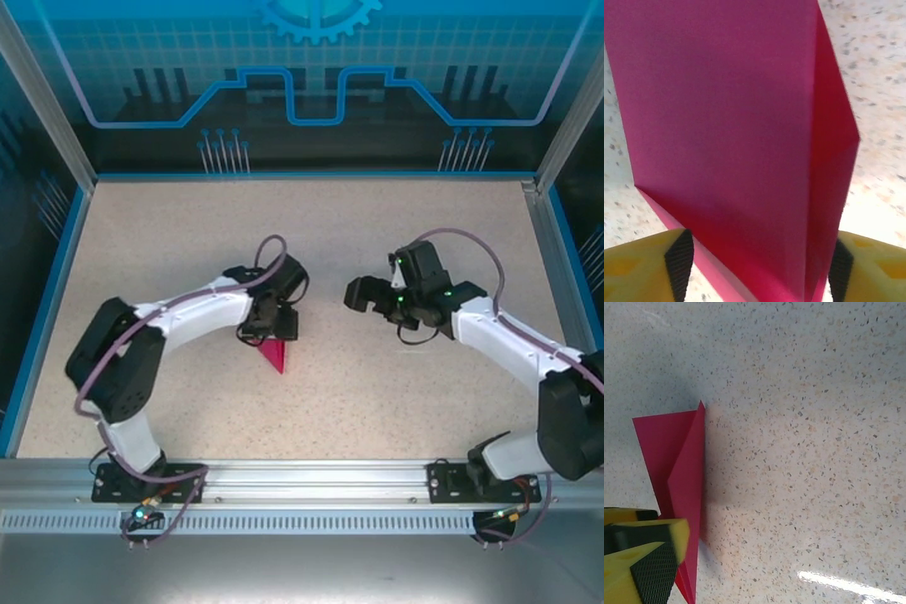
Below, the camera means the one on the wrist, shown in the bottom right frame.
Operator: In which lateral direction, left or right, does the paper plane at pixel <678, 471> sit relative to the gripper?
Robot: left
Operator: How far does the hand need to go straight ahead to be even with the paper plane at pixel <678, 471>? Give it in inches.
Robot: 5.3
